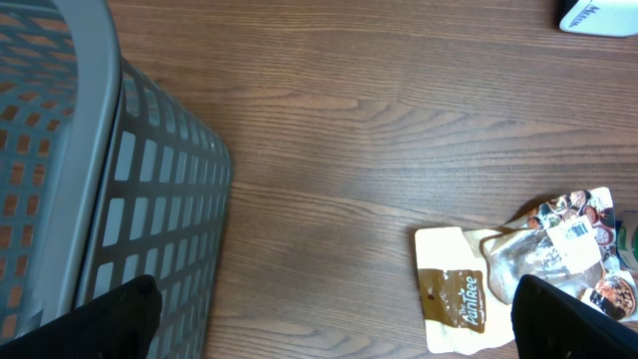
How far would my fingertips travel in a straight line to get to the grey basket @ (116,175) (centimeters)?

13

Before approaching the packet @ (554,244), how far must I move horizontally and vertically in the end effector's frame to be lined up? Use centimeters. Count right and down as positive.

24, 13

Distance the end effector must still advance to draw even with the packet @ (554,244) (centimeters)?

20

